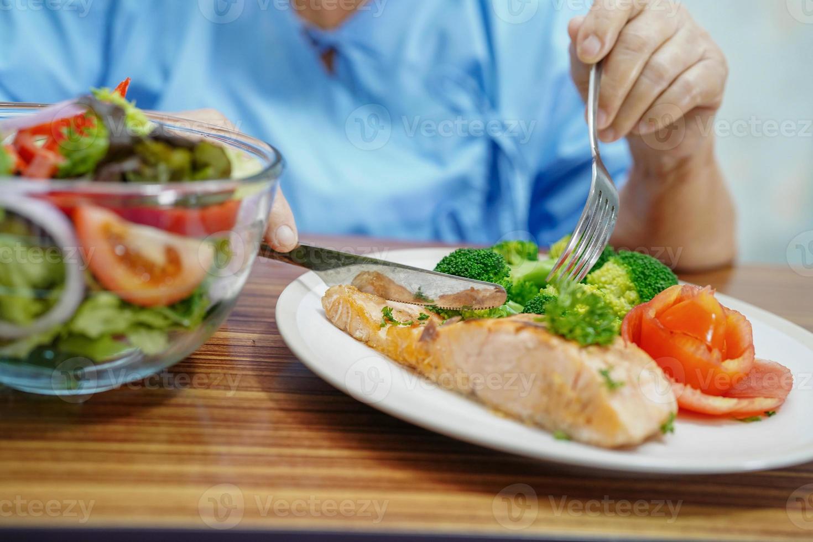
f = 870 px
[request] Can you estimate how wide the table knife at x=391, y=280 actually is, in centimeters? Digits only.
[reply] 1.9
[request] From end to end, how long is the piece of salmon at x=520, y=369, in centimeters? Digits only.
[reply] 15.7
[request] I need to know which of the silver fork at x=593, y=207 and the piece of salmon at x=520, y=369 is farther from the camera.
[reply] silver fork
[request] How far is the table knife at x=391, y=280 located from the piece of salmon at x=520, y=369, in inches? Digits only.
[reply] 4.4
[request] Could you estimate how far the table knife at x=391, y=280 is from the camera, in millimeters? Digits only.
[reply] 464
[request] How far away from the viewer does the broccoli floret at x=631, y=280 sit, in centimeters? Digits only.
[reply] 50.7
